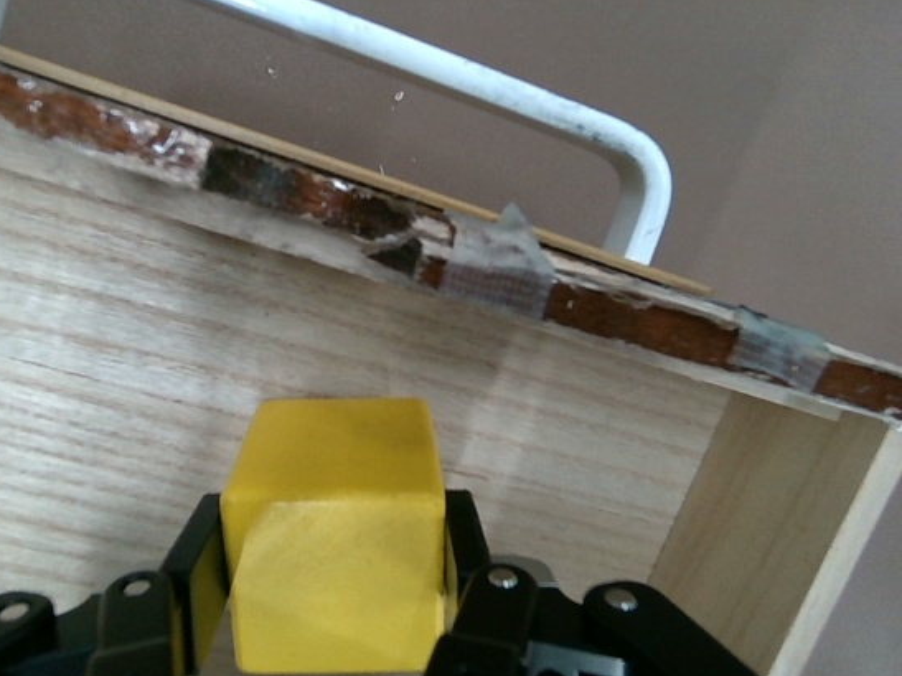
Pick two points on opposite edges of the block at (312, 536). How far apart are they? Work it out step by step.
Actual size ≈ 4.9 cm
Endpoints: (223, 538), (449, 533)
Size in the image = √((449 − 223)² + (538 − 533)²) = 226 px
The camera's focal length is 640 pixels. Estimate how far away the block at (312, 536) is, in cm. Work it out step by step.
Distance = focal length × actual size / size in the image = 640 × 4.9 / 226 = 13.9 cm
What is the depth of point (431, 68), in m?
0.140
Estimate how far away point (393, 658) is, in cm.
14.4
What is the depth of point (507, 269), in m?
0.111
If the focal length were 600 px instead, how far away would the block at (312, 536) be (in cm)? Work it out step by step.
Distance = focal length × actual size / size in the image = 600 × 4.9 / 226 = 13.0 cm
